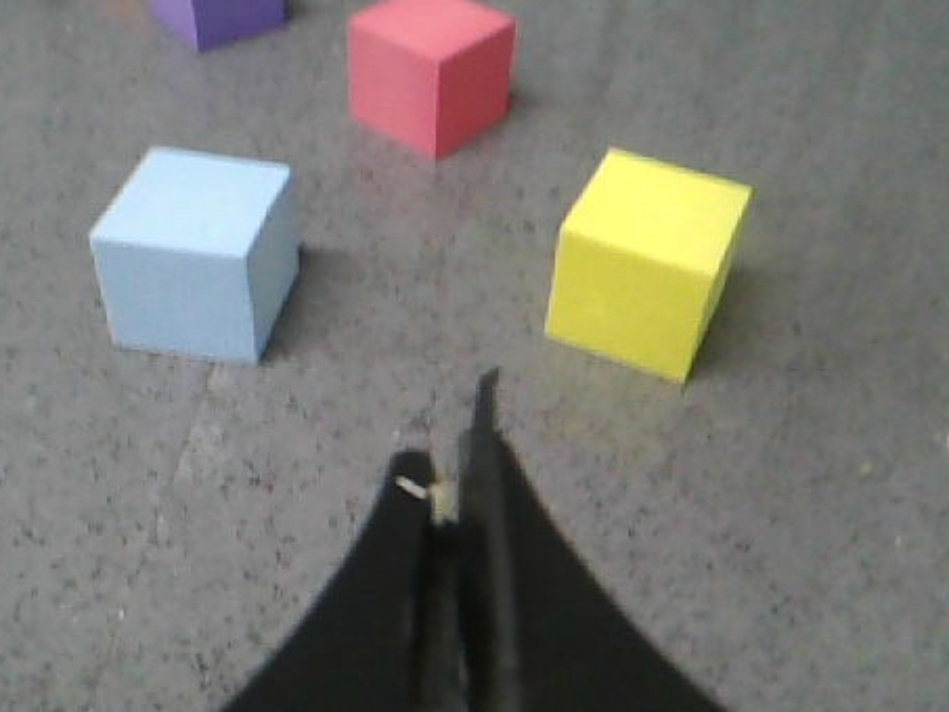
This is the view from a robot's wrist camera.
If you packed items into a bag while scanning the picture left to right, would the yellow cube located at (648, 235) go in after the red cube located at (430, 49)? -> Yes.
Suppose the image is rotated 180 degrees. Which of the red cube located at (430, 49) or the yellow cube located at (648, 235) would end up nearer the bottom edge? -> The red cube.
